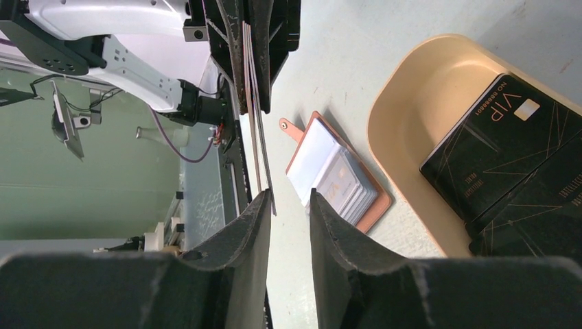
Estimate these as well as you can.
(1) Would a small rightward shift of the gripper, as seen by the wrist camera, take it away from or toward the black VIP credit card at (516, 126)?
Solution: toward
(2) If the card holder at (381, 205) were pushed directly toward the centre of the photo, which way would it move in the image, left or right?
Solution: left
